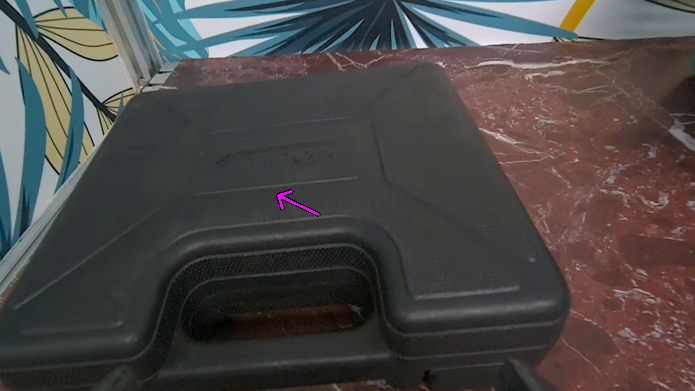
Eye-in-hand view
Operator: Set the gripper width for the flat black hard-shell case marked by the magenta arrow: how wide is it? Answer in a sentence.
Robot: The flat black hard-shell case marked by the magenta arrow is roughly 224 mm across.
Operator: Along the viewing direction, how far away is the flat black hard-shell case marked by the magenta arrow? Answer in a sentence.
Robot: Seen from the camera, the flat black hard-shell case marked by the magenta arrow lies at a depth of 181 mm.
